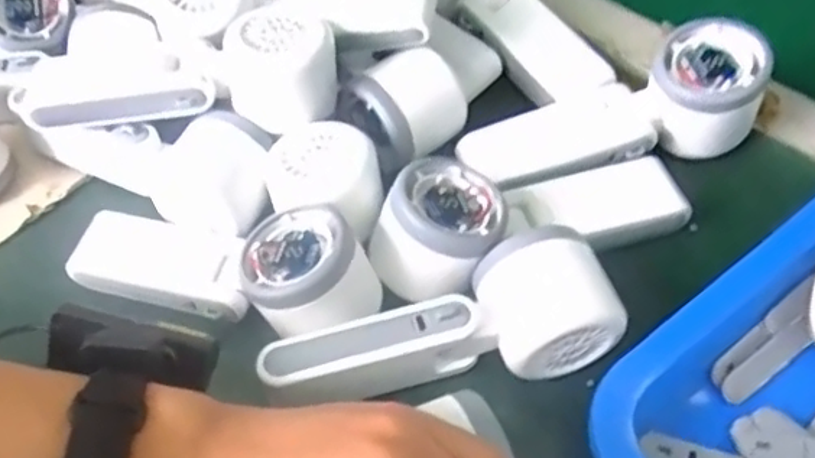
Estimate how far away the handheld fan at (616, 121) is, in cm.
45.4
